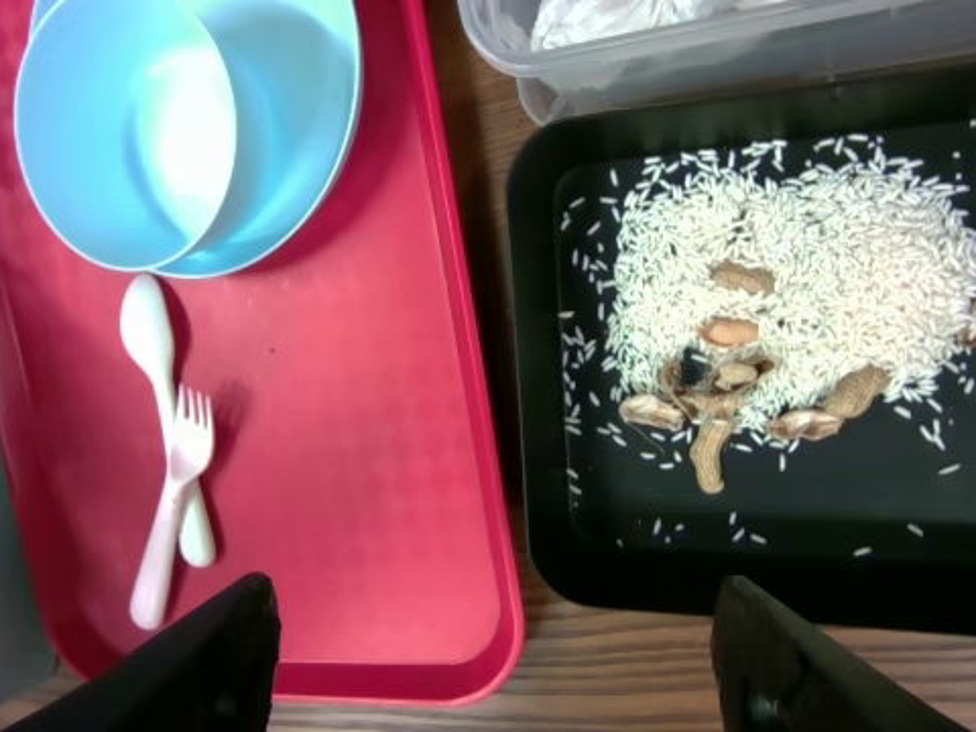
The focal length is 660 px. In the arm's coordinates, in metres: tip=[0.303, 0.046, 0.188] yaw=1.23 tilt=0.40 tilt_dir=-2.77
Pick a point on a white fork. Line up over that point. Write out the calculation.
White fork: at (196, 430)
Going straight down, the gripper lands at: (617, 389)
Error right in the picture: about -0.212 m
Error up in the picture: about -0.031 m
Picture right, in the arm's axes = (cos(yaw), sin(yaw)) = (cos(1.23), sin(1.23)) = (0.334, 0.942)
Picture up, in the arm's axes = (-sin(yaw), cos(yaw)) = (-0.942, 0.334)
Move = error right * picture right + error up * picture up = -0.212 * (0.334, 0.942) + (-0.031) * (-0.942, 0.334) = (-0.042, -0.210) m
Target = tip + move = (0.303, 0.046) + (-0.042, -0.210) = (0.261, -0.164) m
Distance to move = sqrt((-0.042)^2 + (-0.210)^2) = 0.214 m
Lined up already (within 0.02 m)? 0.214 >= 0.02, so no
